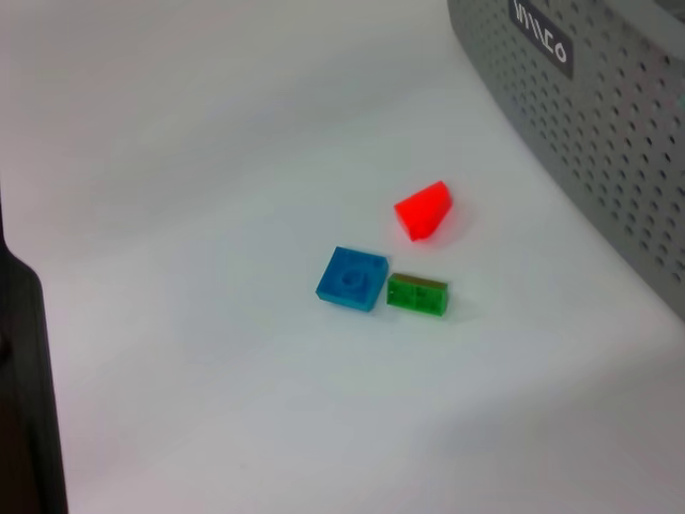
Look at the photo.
At full length, the green block at (x=412, y=293) measures close to 1.3 in.
The estimated width of the red block at (x=422, y=213) is 1.2 in.
The physical width of the green block at (x=412, y=293) comes out to 0.7 in.
The real-world width of the blue block at (x=353, y=278) is close to 1.3 in.
